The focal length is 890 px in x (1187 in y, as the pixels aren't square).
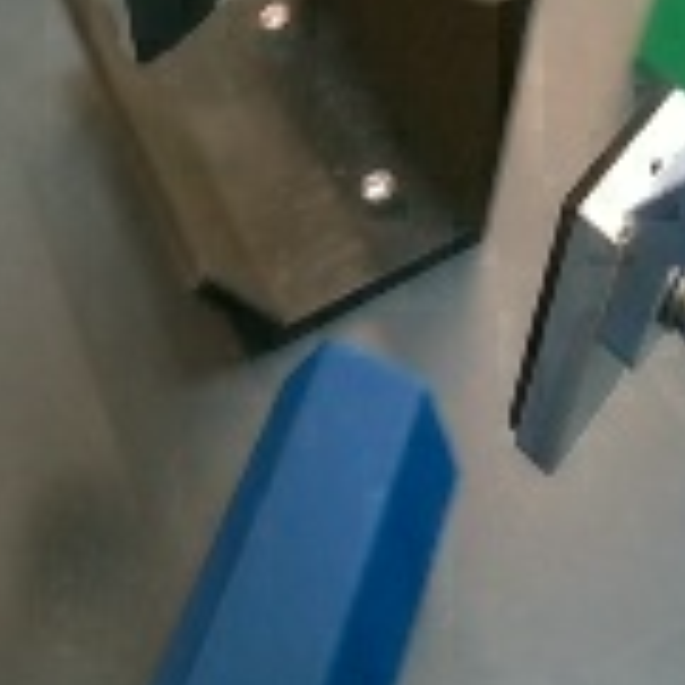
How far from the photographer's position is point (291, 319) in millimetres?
272

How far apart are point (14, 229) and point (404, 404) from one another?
15.2 cm

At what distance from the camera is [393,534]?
7.90 inches

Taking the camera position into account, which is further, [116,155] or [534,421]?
[116,155]

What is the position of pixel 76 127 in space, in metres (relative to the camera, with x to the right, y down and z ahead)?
(-0.096, -0.058, 0.315)

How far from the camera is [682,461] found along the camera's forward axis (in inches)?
10.46

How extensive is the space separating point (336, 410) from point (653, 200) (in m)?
0.112

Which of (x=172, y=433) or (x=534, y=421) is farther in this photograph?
(x=172, y=433)

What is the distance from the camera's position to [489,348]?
0.281 metres

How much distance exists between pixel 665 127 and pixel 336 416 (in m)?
0.110

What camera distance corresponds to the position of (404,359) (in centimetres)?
27.7

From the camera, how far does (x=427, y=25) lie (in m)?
0.286

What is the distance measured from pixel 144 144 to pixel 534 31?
174 mm

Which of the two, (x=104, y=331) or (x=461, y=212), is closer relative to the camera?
(x=104, y=331)

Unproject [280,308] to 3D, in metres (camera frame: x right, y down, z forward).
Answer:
(-0.019, -0.008, 0.273)

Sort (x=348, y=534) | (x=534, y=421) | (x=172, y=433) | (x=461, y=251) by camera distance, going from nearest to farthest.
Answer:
(x=534, y=421)
(x=348, y=534)
(x=172, y=433)
(x=461, y=251)

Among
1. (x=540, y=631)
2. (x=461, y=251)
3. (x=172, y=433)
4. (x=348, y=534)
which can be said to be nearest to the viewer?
(x=348, y=534)

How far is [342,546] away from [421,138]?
14.3cm

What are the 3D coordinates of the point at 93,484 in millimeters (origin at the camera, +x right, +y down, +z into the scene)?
(-71, 30, 247)

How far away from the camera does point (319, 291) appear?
278mm

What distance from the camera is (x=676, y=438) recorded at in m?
0.269

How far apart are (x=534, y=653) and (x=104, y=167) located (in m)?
0.186

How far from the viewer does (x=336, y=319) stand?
11.09 inches
